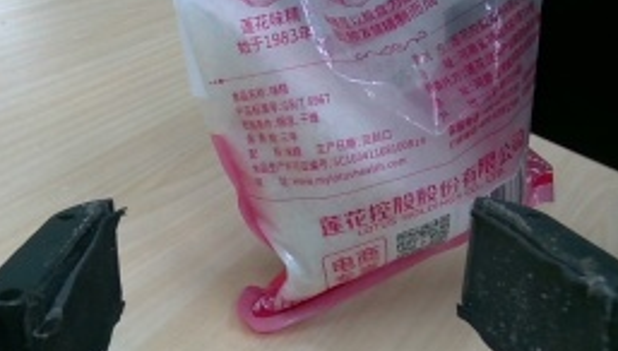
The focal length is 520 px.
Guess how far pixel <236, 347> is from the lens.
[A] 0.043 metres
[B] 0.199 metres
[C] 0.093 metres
B
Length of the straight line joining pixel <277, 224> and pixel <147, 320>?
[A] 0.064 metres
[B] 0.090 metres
A
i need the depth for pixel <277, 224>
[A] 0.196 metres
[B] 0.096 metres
A
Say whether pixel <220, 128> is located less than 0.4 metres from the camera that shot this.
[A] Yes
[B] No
A
